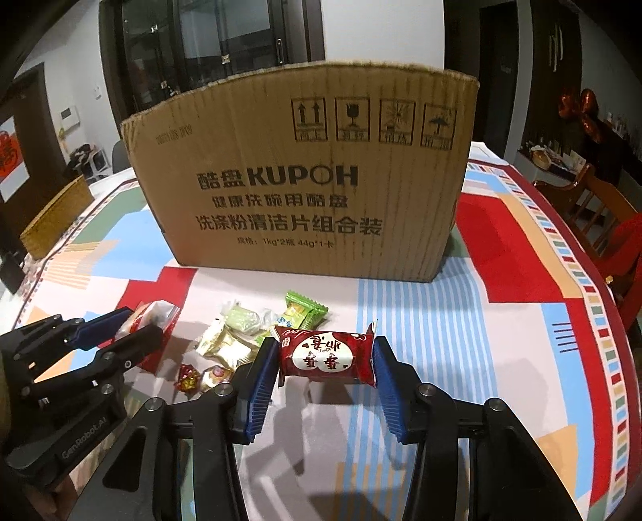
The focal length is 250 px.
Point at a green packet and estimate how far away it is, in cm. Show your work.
Pixel: (304, 314)
Edges: (286, 308), (321, 320)
Apparent size = sqrt((321 - 286)**2 + (320 - 308)**2) = 37 px
Physical size ~ 2.4 cm
Distance from the camera = focal length * physical size / apparent size = 250 * 2.4 / 37 = 16.2 cm
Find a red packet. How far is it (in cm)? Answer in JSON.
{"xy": [308, 353], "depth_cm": 10.3}
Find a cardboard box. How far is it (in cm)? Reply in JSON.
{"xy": [322, 169], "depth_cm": 12.3}
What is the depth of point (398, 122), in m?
0.097
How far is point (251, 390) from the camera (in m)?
0.072
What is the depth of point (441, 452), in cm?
4.5
